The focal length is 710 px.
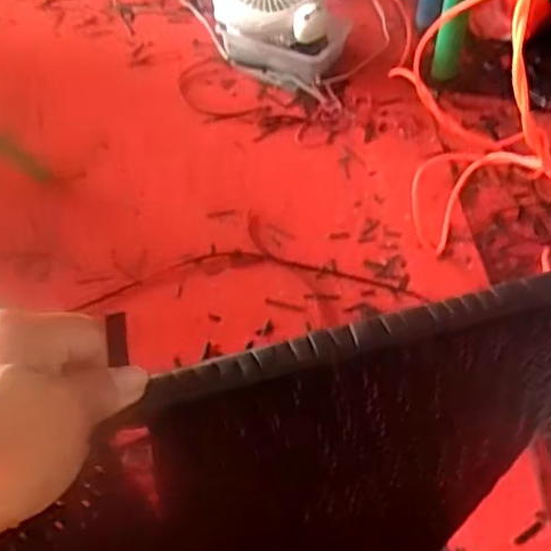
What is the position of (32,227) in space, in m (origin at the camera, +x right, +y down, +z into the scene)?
(-0.429, -0.084, 1.283)

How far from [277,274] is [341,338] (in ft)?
2.952

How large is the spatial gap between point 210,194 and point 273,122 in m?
0.289

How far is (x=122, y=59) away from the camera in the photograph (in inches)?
67.42

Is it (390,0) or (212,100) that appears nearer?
(212,100)

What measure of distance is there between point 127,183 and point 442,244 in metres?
0.610

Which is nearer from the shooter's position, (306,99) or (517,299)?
(517,299)

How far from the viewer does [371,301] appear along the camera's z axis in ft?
3.879

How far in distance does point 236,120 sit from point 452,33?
52.4 centimetres

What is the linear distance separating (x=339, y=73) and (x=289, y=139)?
27.4 cm

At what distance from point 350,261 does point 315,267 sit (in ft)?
0.214

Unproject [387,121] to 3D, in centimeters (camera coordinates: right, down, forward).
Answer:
(24.6, -33.8, 156.1)

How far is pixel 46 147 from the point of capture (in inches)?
58.81

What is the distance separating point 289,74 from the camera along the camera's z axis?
5.468 ft

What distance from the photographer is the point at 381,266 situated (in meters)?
1.242

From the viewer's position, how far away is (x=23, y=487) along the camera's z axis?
0.236 m

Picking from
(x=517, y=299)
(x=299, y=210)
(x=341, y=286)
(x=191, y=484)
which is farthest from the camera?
(x=299, y=210)

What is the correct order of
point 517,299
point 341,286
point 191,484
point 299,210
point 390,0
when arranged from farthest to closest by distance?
point 390,0, point 299,210, point 341,286, point 191,484, point 517,299

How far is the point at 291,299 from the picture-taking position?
1.192m

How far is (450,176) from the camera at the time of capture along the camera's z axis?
1.421 m

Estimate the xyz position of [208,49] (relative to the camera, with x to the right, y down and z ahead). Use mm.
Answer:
(-162, -549, 1770)

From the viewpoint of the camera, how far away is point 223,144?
4.846 ft

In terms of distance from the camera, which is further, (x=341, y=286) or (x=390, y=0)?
(x=390, y=0)
